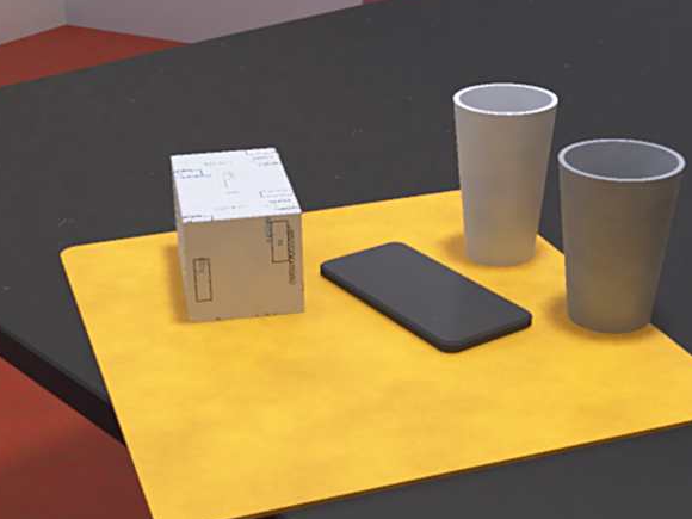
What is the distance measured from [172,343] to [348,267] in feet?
0.469

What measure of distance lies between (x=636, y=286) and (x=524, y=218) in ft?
0.384

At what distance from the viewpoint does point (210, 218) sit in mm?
775

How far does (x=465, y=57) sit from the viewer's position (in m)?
1.385

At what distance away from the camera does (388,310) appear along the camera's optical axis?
2.620ft

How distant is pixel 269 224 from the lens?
0.783 meters

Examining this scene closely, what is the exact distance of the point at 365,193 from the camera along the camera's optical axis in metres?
1.014

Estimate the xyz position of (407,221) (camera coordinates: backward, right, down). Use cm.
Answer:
(-95.2, 4.7, -2.9)

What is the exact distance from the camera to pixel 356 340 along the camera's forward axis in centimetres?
77.7

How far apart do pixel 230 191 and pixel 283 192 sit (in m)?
0.035

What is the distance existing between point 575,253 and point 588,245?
14 millimetres

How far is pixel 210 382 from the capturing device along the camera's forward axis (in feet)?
2.402

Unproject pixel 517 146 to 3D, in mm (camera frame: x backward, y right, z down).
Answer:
(-828, 113, -75)

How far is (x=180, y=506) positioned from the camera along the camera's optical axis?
0.620 metres

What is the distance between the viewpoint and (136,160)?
109.6 centimetres

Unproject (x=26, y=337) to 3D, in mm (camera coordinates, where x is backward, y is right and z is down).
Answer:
(-794, -203, 49)

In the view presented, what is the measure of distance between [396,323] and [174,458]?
0.640 ft
